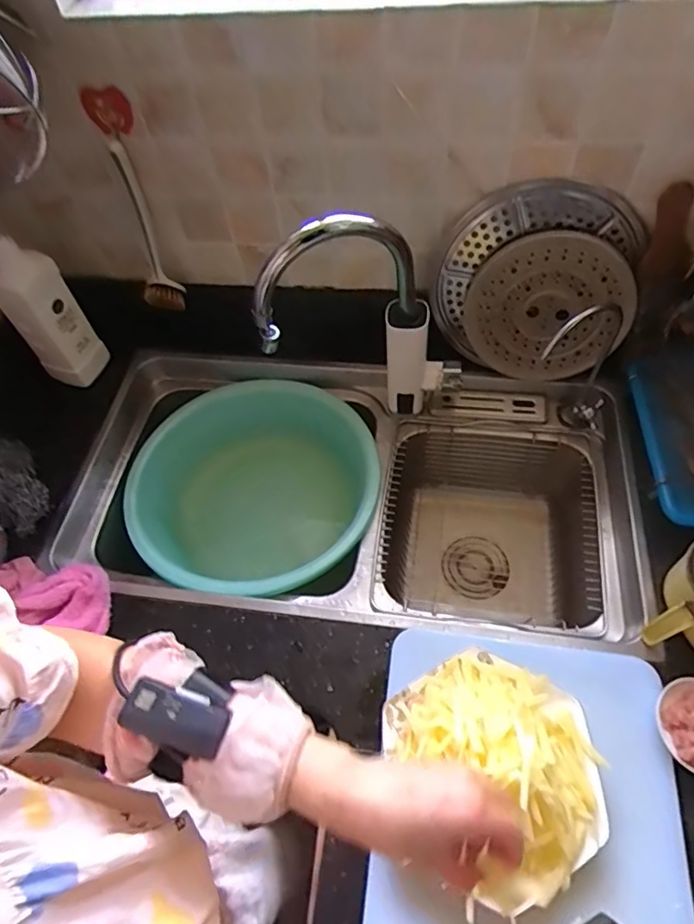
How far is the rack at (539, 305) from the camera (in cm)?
79.1
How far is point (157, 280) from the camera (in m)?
0.741
